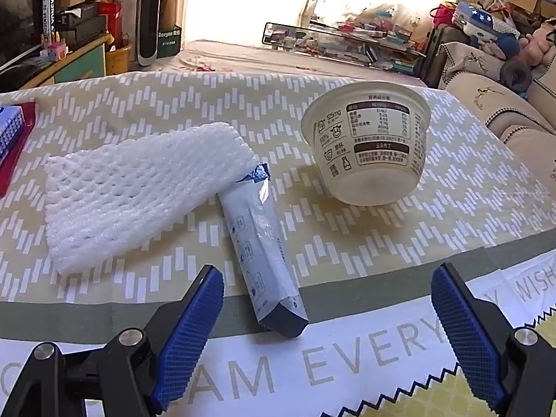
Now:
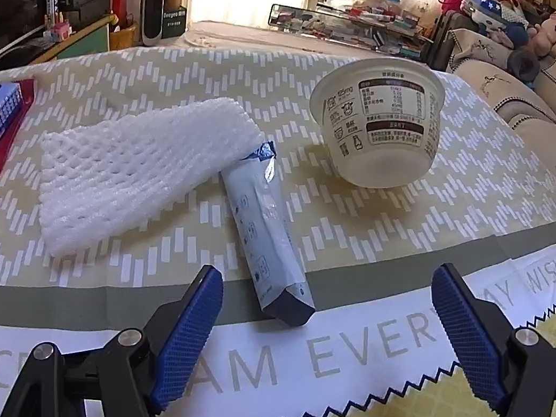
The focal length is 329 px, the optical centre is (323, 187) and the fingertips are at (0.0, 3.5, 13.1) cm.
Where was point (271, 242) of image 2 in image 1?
[266, 259]
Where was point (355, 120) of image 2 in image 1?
[343, 142]
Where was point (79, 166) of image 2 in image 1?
[82, 188]
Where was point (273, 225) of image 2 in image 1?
[268, 244]
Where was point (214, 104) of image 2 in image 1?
[210, 129]
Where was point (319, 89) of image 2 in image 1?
[309, 113]
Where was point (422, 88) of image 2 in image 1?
[407, 109]
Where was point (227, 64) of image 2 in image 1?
[221, 88]
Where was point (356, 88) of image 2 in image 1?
[344, 111]
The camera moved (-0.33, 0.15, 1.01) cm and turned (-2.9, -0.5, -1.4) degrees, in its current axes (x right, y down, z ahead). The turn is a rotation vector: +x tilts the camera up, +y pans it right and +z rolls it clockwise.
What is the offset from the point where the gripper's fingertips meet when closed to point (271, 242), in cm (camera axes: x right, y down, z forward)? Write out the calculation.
Match in image 1: (266, 259)
Lens distortion: small
With the camera's turn undone = (266, 259) rotated by (2.9, 0.5, 1.4) degrees = (268, 240)
Disparity in x = 268 - 271 = -3 px, too small to triangulate
Depth ≈ 13.9 cm
Right of the camera = (x - centre x) × depth / focal length = (271 - 323) × 13.9 / 329 = -2.2 cm
Down from the camera = (y - centre y) × depth / focal length = (242 - 187) × 13.9 / 329 = 2.3 cm
Offset = (right, down, depth) - fingertips = (-2.2, 2.3, 13.9) - (0.0, 3.5, 13.1) = (-2.2, -1.2, 0.8) cm
Between the fingers? maybe
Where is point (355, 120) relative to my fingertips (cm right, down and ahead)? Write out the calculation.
Match in image 1: (343, 142)
Lens distortion: small
With the camera's turn undone = (343, 142) rotated by (2.9, 0.5, 1.4) degrees = (347, 125)
Disparity in x = 347 - 355 = -8 px, too small to triangulate
Depth ≈ 17.9 cm
Right of the camera = (x - centre x) × depth / focal length = (355 - 323) × 17.9 / 329 = 1.7 cm
Down from the camera = (y - centre y) × depth / focal length = (120 - 187) × 17.9 / 329 = -3.6 cm
Offset = (right, down, depth) - fingertips = (1.7, -3.6, 17.9) - (0.0, 3.5, 13.1) = (1.7, -7.1, 4.8) cm
Between the fingers? no
